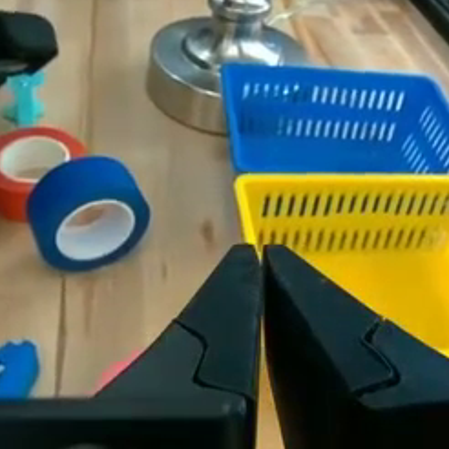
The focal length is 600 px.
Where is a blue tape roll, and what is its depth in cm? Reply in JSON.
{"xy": [86, 188], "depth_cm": 29.5}
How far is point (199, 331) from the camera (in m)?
0.074
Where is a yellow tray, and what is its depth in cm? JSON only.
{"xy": [415, 240], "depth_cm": 35.6}
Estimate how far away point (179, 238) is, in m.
0.355
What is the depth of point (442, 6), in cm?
63.3
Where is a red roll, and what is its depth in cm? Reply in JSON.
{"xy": [30, 150], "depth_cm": 37.1}
